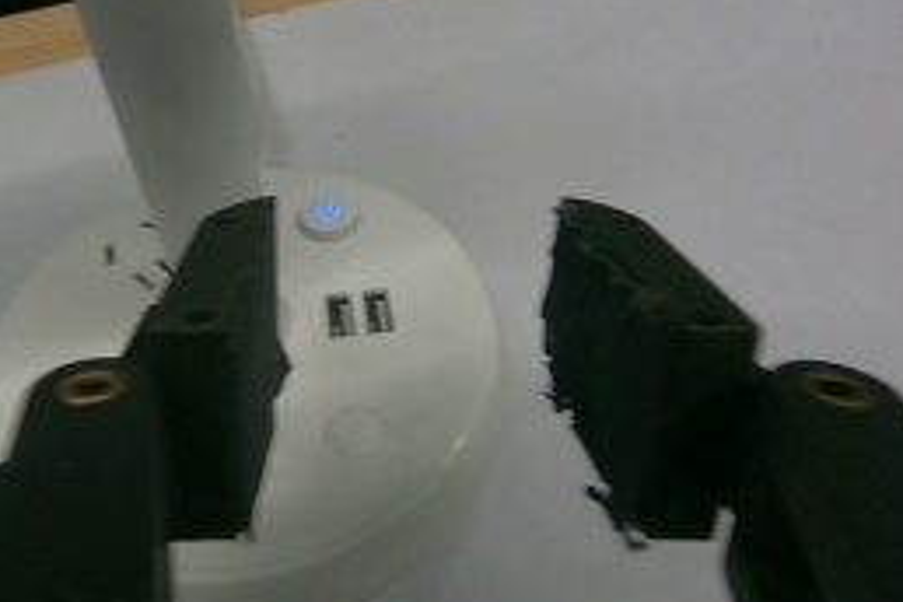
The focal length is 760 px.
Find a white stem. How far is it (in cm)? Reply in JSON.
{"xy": [152, 26], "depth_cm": 11.0}
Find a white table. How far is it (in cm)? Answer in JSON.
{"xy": [834, 78], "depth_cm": 28.0}
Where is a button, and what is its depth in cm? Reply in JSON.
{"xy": [330, 215], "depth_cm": 19.3}
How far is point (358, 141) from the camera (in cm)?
26.7
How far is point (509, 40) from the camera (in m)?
0.310
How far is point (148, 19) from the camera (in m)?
0.109
